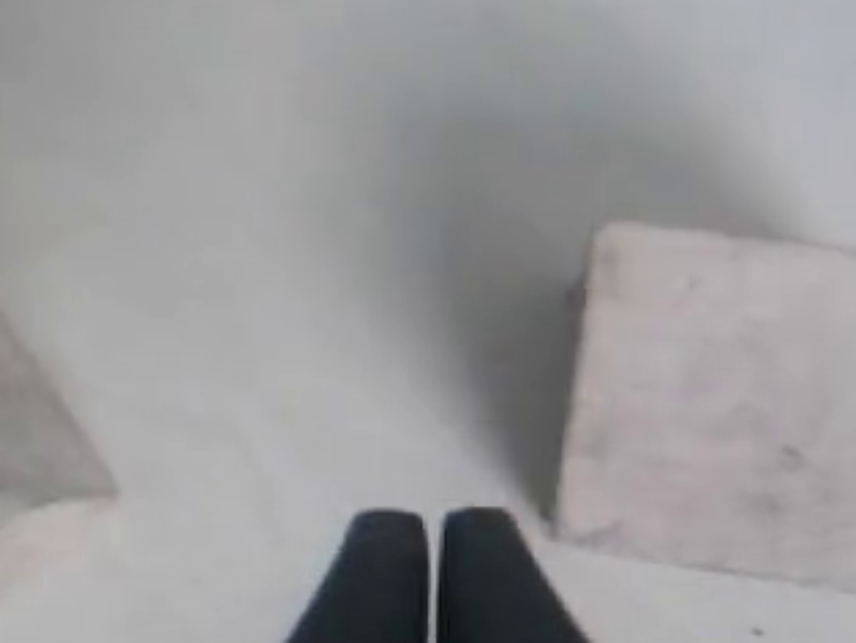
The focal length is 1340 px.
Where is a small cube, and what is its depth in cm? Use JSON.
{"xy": [748, 410], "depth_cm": 15.0}
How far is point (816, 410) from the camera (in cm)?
14.9
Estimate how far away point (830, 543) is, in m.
0.148
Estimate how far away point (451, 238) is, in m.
0.197
